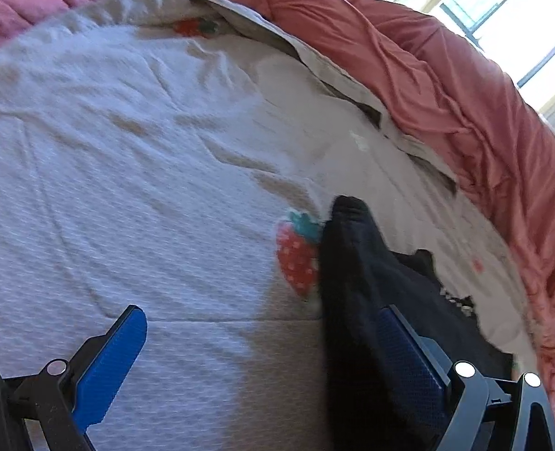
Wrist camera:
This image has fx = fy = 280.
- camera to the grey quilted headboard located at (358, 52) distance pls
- I can't spot any grey quilted headboard.
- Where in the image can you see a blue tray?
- I don't see any blue tray in this image.
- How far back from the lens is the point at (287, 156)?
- Relative to the camera, the point at (287, 156) sits at a depth of 24.6 cm.
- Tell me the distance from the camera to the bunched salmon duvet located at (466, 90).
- Relative to the camera, the bunched salmon duvet located at (466, 90) sits at a depth of 46.6 cm.
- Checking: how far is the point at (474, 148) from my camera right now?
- The scene depth at the point at (474, 148) is 50.8 cm.
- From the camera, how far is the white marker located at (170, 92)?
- I don't see the white marker anywhere in the frame.
